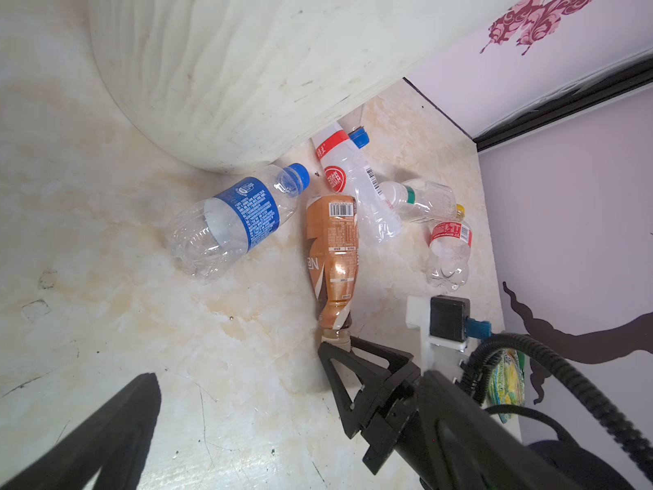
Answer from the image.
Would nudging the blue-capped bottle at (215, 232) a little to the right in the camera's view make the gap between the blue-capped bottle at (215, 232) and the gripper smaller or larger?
smaller
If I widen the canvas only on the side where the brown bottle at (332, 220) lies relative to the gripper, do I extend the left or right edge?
right
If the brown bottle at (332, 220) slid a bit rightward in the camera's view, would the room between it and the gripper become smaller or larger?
larger
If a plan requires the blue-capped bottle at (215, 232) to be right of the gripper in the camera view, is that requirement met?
no
